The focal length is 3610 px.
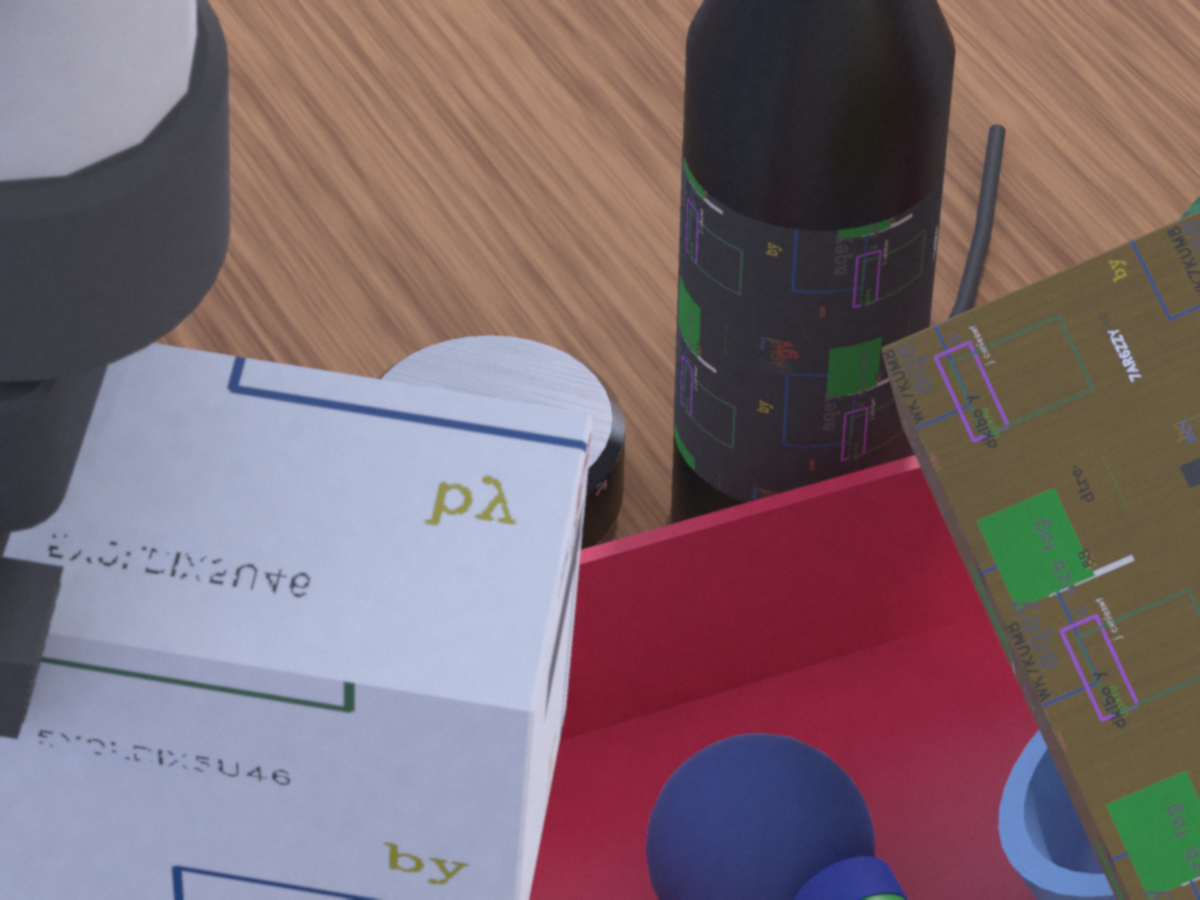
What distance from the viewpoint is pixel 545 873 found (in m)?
1.033

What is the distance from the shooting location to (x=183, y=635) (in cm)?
58.1

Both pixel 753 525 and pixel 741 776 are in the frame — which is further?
pixel 753 525

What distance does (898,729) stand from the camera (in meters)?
1.075

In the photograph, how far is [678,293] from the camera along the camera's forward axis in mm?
1077

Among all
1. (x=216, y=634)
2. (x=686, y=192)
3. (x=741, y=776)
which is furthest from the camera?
(x=686, y=192)

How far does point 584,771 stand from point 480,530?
0.473 metres

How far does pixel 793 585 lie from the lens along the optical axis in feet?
3.497

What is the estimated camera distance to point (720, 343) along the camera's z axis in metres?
1.057

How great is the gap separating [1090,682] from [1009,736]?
184mm

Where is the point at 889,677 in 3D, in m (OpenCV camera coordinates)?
(0.087, 0.069, 1.091)

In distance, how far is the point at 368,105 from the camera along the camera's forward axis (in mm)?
1297

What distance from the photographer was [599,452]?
111.5 cm

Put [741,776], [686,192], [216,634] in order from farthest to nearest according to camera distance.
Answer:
[686,192] > [741,776] > [216,634]

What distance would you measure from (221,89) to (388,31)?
80.4 centimetres

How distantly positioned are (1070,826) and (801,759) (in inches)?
3.36

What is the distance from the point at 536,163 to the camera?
1.274 m

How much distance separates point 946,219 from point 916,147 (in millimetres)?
248

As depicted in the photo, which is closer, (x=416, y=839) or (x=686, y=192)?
(x=416, y=839)

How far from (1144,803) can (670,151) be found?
1.494 feet

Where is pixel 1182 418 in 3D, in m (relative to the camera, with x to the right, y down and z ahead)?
(0.147, -0.008, 0.909)

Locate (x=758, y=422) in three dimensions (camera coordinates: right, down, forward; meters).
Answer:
(0.047, -0.008, 1.068)
